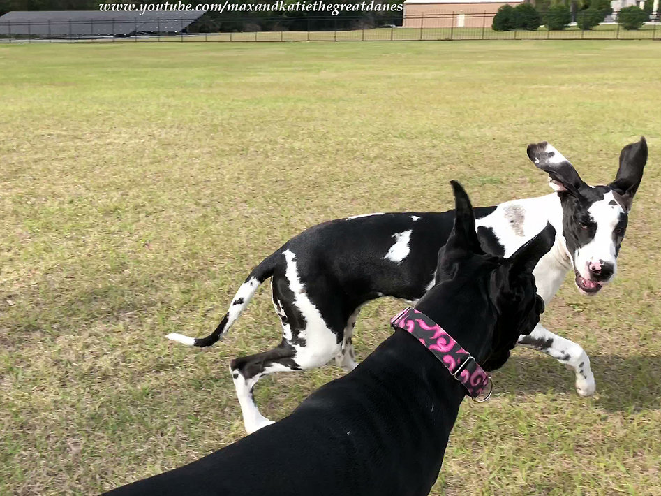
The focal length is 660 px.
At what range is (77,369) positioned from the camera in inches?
162

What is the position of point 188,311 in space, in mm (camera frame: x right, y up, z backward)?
(-1076, -482, -4949)

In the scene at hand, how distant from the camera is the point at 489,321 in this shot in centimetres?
227

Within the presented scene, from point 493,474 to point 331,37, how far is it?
53477 mm

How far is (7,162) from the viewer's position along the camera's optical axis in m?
9.54

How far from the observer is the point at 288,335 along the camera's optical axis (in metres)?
3.58

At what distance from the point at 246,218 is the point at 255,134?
5.00m

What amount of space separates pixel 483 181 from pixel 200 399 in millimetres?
5696

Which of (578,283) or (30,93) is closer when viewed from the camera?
(578,283)

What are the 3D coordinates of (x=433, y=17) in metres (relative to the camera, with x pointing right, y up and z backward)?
(11.23, 25.21, -72.35)

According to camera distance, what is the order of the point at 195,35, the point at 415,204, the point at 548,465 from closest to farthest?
the point at 548,465
the point at 415,204
the point at 195,35

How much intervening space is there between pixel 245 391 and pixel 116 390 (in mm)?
852

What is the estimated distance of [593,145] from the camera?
34.8 ft

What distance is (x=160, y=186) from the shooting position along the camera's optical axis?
27.3 feet

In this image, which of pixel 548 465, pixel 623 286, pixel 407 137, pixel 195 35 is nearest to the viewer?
pixel 548 465

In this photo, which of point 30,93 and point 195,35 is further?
point 195,35

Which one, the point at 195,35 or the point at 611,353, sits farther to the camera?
the point at 195,35

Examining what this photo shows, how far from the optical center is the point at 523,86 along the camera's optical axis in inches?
727

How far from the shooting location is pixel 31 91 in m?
18.1

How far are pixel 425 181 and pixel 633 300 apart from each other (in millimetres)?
3769

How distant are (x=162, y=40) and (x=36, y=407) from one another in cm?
5264

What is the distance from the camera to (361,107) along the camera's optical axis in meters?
15.0

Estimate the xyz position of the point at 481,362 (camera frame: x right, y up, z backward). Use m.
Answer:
(0.53, -0.40, -2.31)
